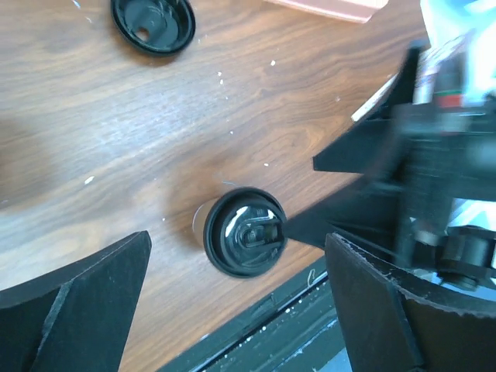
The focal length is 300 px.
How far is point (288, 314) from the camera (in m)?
0.426
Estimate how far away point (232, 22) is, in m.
0.387
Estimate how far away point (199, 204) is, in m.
0.368
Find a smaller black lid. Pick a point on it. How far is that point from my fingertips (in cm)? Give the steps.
Where the fingertips would meet: at (236, 238), depth: about 14.8 cm
Smaller black lid: at (157, 26), depth: about 33.8 cm
Forward = object depth - fingertip depth = 33.8 - 14.8 = 19.0 cm
Right of the fingertips: about -10.0 cm
Down from the fingertips: about -20.7 cm
Straight-line distance = sqrt(forward^2 + right^2 + down^2) = sqrt(19.0^2 + (-10.0)^2 + (-20.7)^2) = 29.8 cm
